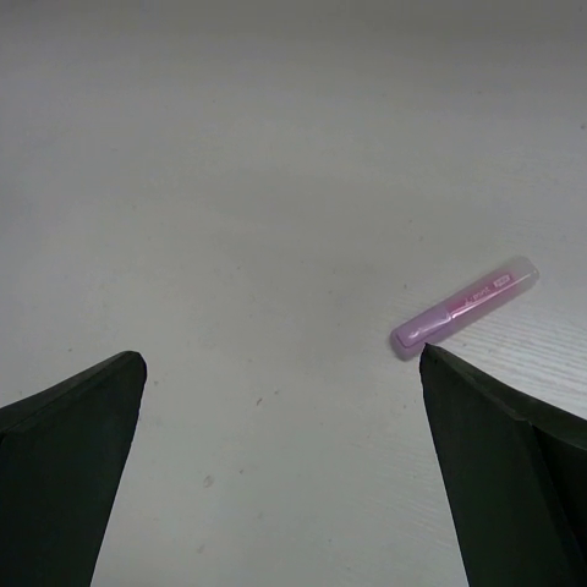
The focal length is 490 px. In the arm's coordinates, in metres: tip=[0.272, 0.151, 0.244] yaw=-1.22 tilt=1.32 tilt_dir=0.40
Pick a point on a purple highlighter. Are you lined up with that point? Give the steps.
Purple highlighter: pixel (514, 278)
Going straight down, the gripper lands at: (358, 451)
Error right in the image ~ 0.124 m
Error up in the image ~ 0.115 m
Image right, in the arm's axes = (cos(yaw), sin(yaw)) = (cos(-1.22), sin(-1.22)) = (0.344, -0.939)
Image up, in the arm's axes = (-sin(yaw), cos(yaw)) = (0.939, 0.344)
Move = error right * image right + error up * image up = 0.124 * (0.344, -0.939) + 0.115 * (0.939, 0.344) = (0.151, -0.077) m
Target = tip + move = (0.272, 0.151) + (0.151, -0.077) = (0.423, 0.074) m
Distance to move = sqrt(0.151**2 + (-0.077)**2) = 0.169 m
Lined up (within 0.02 m)? 0.169 >= 0.02, so no
